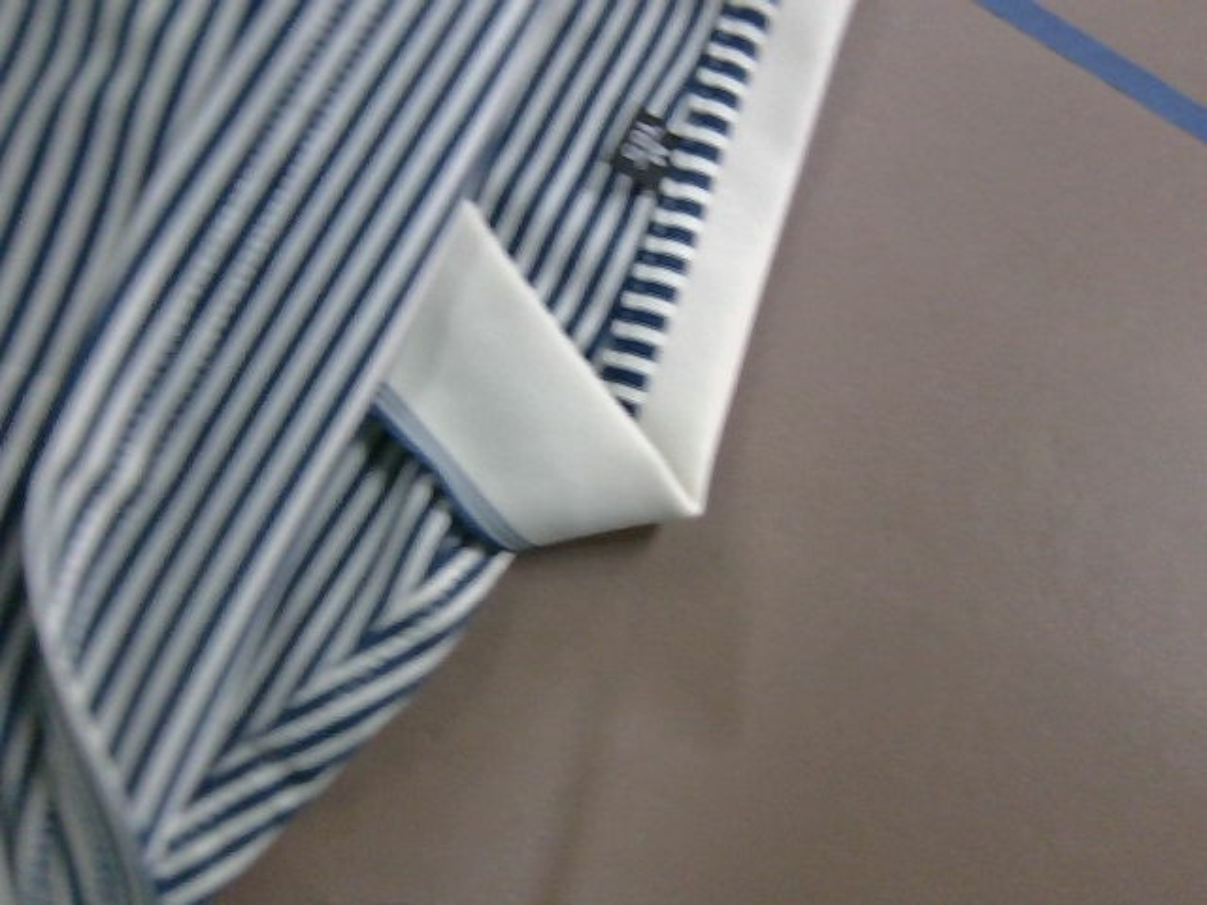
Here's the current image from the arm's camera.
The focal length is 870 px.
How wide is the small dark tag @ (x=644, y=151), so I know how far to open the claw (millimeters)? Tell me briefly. To grasp the small dark tag @ (x=644, y=151), the gripper must open about 11 millimeters.
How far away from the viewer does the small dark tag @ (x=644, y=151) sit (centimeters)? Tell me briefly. The distance between the lens and the small dark tag @ (x=644, y=151) is 19.0 centimeters.
